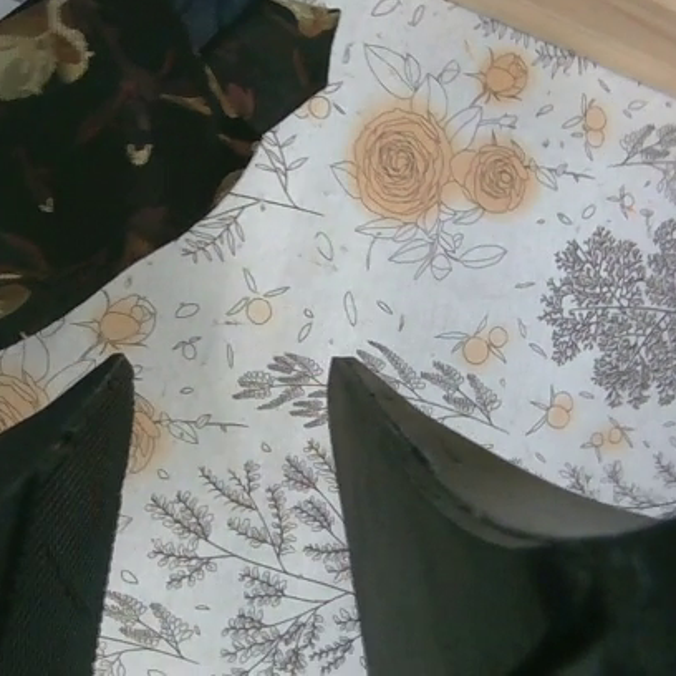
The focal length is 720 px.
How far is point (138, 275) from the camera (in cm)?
24.1
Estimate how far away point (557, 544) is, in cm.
4.8
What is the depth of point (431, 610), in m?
0.08
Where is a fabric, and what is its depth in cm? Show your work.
Pixel: (50, 141)
Edge pixels: (25, 2), (183, 231)
Size in the image = sqrt((183 - 25)**2 + (231 - 2)**2) = 278 px
Real size ~ 6.5 cm
Distance = focal length * real size / size in the image = 720 * 6.5 / 278 = 16.8 cm
